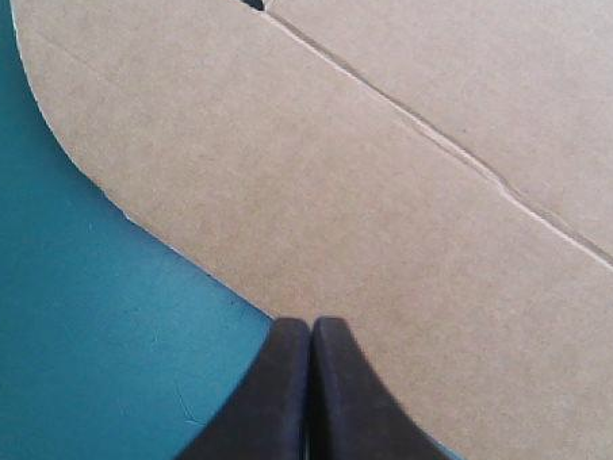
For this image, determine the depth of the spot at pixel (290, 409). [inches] Roughly 3.5 in.
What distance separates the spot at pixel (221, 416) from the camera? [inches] Roughly 3.4 in.
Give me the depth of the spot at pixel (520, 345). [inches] Roughly 11.2 in.
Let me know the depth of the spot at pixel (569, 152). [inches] Roughly 10.9 in.
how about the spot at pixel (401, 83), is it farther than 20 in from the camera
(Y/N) N.
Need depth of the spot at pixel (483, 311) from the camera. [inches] Roughly 11.1 in.
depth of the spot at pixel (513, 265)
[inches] Roughly 11.1 in.
